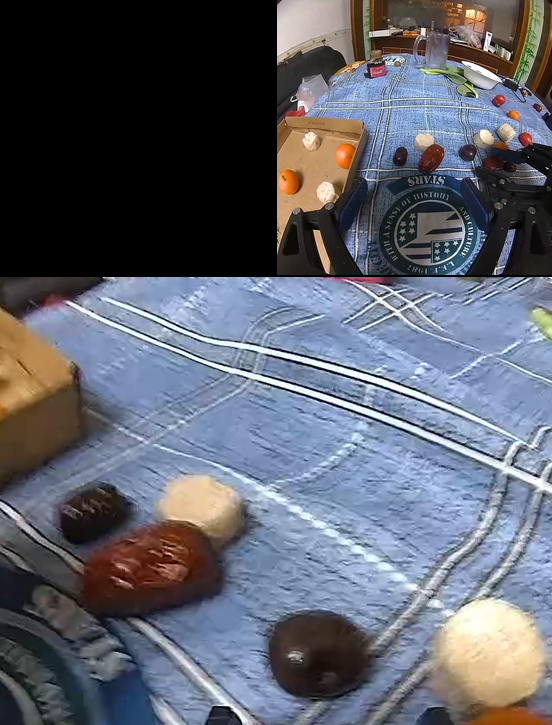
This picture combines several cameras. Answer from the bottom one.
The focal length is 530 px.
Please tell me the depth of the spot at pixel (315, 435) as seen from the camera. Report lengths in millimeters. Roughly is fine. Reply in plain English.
Roughly 240 millimeters from the viewpoint.

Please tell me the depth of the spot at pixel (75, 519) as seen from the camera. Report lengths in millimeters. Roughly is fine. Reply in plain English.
Roughly 185 millimeters from the viewpoint.

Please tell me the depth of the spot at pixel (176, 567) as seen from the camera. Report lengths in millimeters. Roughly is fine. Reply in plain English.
Roughly 156 millimeters from the viewpoint.

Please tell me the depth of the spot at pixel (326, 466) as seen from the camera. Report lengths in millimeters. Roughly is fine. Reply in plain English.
Roughly 223 millimeters from the viewpoint.

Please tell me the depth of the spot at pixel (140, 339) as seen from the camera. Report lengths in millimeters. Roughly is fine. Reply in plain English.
Roughly 326 millimeters from the viewpoint.

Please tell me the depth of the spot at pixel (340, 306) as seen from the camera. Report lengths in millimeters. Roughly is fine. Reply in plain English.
Roughly 342 millimeters from the viewpoint.

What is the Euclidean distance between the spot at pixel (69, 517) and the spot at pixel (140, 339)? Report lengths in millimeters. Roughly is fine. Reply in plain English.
It's about 179 millimeters.

